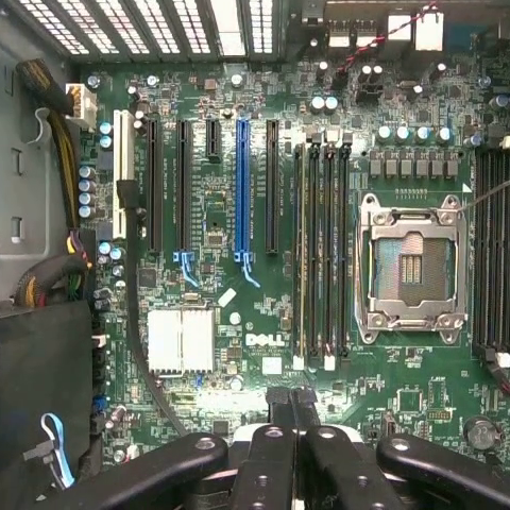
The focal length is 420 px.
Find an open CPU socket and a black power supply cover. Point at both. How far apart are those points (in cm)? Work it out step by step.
Open CPU socket: at (409, 260), depth: about 28.7 cm
Black power supply cover: at (11, 393), depth: about 18.9 cm
Gap across the image: about 22.3 cm
Depth gap = 28.7 - 18.9 = 9.8 cm
Straight-line distance = sqrt(gap across the image^2 + depth gap^2) = sqrt(22.3^2 + 9.8^2) = 24.4 cm
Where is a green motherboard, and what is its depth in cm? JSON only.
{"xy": [243, 319], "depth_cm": 29.2}
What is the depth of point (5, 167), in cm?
22.5
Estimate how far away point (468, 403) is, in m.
0.29
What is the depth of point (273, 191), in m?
0.29
